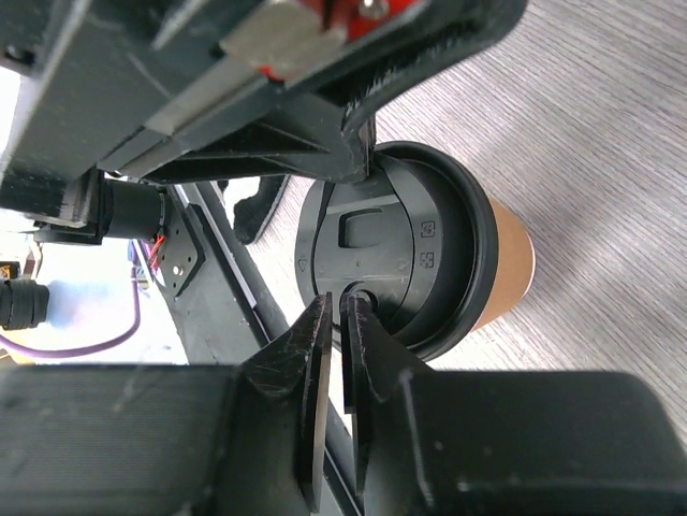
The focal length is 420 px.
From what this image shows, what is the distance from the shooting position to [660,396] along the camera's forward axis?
7.14 inches

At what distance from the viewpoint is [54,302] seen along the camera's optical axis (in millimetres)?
743

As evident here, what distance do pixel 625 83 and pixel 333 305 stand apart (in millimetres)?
172

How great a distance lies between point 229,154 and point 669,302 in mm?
192

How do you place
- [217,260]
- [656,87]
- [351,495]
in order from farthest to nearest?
[217,260], [351,495], [656,87]

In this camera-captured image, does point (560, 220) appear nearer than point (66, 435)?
No

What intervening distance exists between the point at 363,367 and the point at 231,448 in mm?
49

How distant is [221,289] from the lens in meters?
0.404

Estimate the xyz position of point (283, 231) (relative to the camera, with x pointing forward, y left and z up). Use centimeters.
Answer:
(34.9, 5.1, 2.2)

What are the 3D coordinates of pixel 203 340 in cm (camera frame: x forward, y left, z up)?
(41.7, 14.1, -8.2)

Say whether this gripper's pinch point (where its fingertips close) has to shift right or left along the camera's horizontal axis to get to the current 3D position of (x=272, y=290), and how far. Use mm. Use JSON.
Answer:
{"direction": "left", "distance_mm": 59}

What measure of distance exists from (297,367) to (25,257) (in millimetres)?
1041

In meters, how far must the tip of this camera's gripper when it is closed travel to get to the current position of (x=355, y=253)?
0.022

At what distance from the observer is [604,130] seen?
20.0 centimetres

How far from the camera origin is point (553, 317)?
0.211 meters

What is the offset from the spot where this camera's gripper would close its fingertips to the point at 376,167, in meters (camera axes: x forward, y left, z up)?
(0.002, -0.014, 0.051)

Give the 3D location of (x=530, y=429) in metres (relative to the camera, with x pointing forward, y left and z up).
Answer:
(0.031, -0.014, -0.013)

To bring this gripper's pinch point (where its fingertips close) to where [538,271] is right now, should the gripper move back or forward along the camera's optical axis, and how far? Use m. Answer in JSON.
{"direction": "forward", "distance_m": 0.068}

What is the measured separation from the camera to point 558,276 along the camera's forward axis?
8.29 inches

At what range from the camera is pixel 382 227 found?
0.490 feet

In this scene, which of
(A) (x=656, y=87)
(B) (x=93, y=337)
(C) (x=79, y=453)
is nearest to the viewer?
(C) (x=79, y=453)

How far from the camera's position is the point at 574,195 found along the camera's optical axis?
0.207m

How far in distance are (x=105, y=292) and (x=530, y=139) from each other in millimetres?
581

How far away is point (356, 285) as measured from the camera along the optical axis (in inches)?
6.12

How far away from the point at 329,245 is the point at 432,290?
0.049 metres

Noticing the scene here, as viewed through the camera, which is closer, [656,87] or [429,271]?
[429,271]
